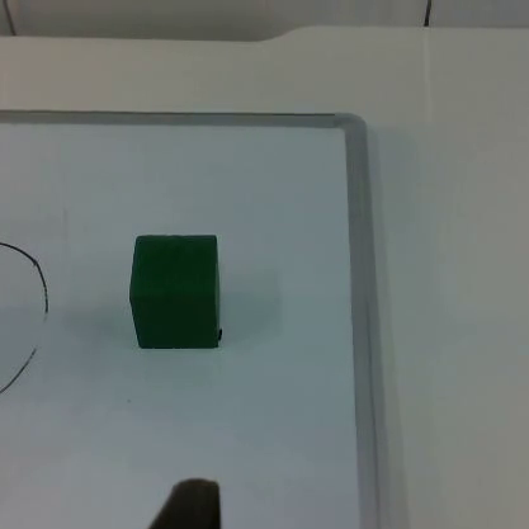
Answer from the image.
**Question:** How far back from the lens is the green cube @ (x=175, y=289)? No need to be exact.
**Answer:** 43 centimetres.

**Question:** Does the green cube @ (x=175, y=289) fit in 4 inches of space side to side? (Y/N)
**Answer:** Y.

